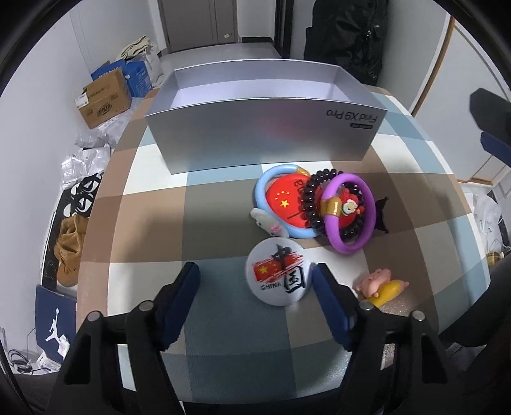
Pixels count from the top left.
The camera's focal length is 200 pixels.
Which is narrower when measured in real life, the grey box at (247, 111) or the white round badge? white round badge
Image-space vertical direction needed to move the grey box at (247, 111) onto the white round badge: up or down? down
